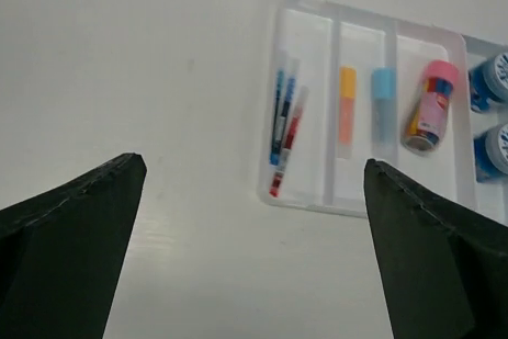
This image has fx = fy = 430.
Question: Left of the end effector or right of it, where's the blue pen at (280, 127)? Answer in a sentence.
Answer: Relative to my fingers, the blue pen at (280, 127) is on my right.

Question: How far forward is the red pen at (298, 108), measured from the fingertips along where the gripper points? Answer in a sentence.
Answer: Counting only the direction the gripper points, the red pen at (298, 108) is ahead of the jaw tips by 0.261 m.

Question: what's the forward distance to the blue pen at (280, 127) from the fingertips along the tool axis
Answer in a sentence.
Answer: The approach depth from the fingertips to the blue pen at (280, 127) is about 0.231 m.

Question: Need to know: does aligning with the red pen at (298, 108) require a leftward move of the jaws?
Answer: No.

